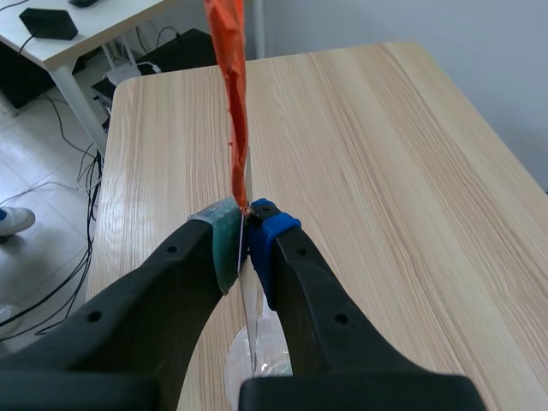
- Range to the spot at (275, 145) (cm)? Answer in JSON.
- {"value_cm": 52.3}
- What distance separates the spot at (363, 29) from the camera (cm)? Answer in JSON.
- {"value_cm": 103.7}
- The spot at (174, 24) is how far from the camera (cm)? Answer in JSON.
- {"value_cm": 127.9}
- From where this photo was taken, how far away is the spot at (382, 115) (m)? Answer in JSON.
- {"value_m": 0.558}
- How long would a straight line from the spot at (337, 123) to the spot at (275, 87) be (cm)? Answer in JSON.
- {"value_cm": 14.4}
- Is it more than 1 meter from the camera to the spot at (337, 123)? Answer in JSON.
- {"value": false}
